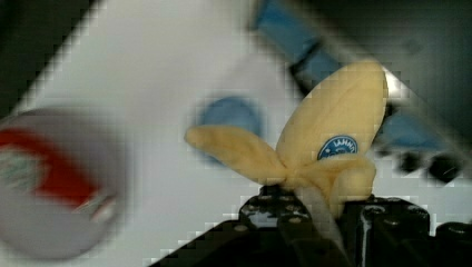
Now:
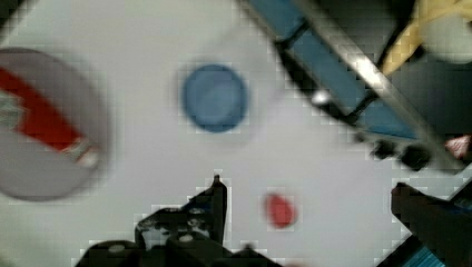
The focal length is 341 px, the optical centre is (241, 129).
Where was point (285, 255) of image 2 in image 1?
hidden
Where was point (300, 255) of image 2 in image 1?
hidden
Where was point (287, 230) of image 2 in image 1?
hidden
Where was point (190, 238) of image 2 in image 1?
on the gripper
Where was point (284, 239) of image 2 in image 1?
hidden
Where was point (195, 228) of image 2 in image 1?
on the gripper
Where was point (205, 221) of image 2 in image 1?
on the gripper
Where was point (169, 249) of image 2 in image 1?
on the gripper
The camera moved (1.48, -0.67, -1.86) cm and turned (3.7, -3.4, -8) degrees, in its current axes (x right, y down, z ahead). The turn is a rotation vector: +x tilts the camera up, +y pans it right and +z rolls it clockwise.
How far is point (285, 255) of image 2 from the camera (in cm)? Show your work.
In image 1: hidden, so can't triangulate
Depth by eye ≈ 54.4 cm
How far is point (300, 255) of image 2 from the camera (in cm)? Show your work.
In image 1: hidden, so can't triangulate
Depth by eye ≈ 54.4 cm
